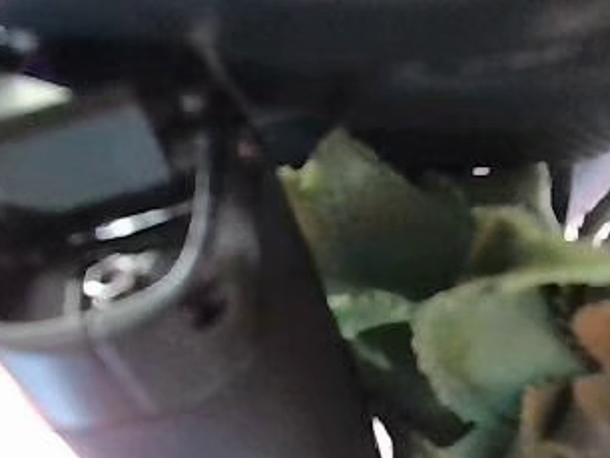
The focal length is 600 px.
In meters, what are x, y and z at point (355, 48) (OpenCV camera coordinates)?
(0.005, -0.016, 0.057)

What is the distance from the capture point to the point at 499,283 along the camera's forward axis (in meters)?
0.074

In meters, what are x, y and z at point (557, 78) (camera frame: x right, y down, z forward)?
(0.024, -0.014, 0.058)

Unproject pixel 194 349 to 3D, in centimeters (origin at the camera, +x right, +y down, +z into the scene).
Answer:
(-1.1, 1.2, 5.9)

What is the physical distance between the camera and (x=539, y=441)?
0.246 feet

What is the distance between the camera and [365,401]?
85mm

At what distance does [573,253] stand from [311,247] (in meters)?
0.034

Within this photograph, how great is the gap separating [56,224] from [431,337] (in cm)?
4.5

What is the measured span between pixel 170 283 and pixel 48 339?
1.2 centimetres

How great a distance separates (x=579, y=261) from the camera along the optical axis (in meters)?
0.074

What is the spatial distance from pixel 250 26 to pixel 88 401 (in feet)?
0.126

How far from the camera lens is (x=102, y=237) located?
2.49 inches

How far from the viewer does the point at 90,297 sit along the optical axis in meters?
0.060

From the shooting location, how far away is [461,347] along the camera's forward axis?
77mm

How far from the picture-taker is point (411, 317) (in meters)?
0.080

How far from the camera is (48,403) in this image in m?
0.062

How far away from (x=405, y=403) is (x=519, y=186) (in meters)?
0.035
